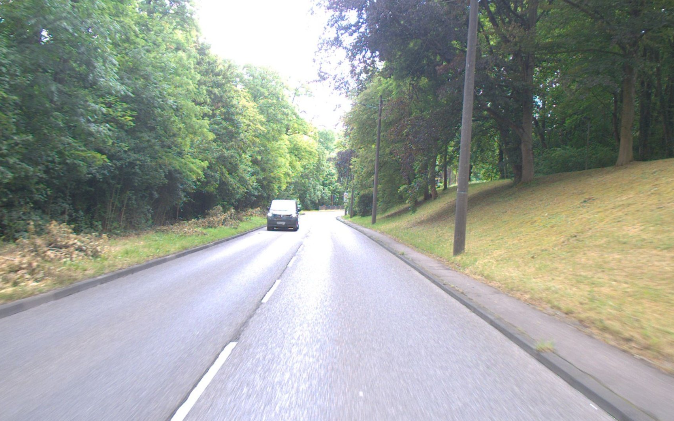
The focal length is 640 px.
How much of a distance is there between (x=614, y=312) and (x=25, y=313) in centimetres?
797

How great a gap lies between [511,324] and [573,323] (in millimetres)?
843

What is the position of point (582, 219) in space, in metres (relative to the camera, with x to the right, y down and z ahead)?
(6.79, 0.24, 17.44)

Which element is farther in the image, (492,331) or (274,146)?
(274,146)

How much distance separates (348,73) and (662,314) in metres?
27.0

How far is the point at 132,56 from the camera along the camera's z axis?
22394 mm

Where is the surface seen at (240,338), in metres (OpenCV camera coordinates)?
(-1.11, 1.40, 7.39)

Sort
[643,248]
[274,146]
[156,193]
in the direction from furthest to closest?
1. [274,146]
2. [156,193]
3. [643,248]

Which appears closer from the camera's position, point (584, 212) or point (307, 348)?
point (307, 348)

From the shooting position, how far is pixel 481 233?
897 inches

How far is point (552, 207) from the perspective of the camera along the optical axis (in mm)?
22543

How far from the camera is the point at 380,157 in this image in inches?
2040

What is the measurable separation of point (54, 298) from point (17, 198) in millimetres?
8414

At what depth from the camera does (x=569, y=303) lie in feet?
30.9

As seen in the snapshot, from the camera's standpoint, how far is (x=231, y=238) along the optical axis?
28.3m

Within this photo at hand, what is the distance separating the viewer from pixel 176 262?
56.0 ft

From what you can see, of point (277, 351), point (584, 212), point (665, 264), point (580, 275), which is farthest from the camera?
point (584, 212)

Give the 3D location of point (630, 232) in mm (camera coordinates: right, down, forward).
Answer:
(6534, 470, 13983)

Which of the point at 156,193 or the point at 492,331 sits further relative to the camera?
the point at 156,193

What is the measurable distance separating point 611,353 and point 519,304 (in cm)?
353

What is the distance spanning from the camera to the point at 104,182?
22618mm

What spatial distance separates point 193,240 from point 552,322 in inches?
637

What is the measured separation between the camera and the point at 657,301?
834cm
